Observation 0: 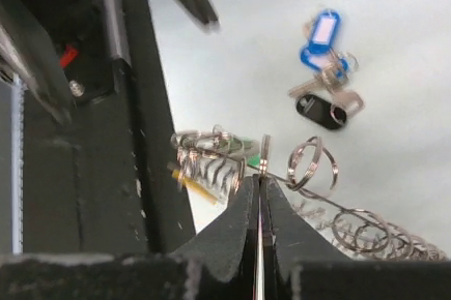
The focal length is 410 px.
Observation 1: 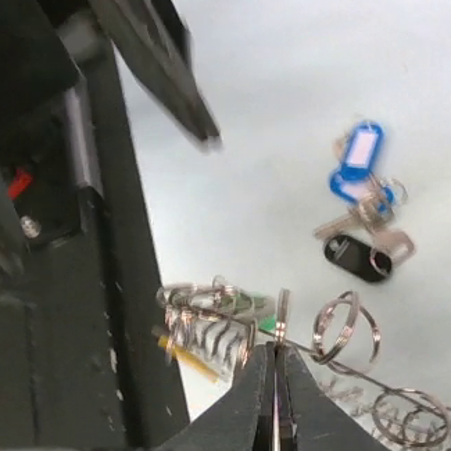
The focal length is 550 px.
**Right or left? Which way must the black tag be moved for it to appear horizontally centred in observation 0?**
left

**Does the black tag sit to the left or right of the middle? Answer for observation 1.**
right

